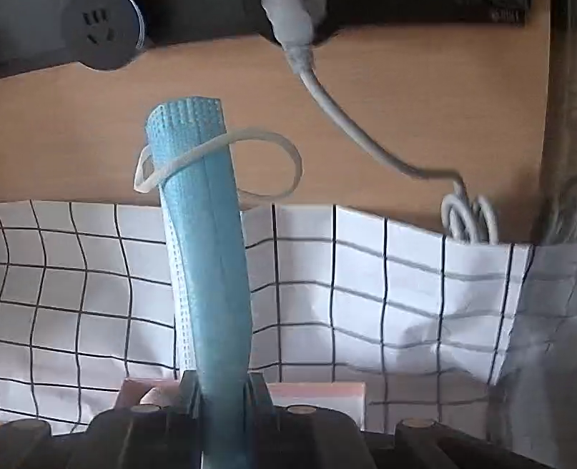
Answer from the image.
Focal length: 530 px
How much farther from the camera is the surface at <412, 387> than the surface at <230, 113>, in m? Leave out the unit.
0.070
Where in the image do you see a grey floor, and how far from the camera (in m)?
not visible
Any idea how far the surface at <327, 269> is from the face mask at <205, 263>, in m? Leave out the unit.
0.300
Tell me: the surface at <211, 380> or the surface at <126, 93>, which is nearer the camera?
surface at <211, 380>
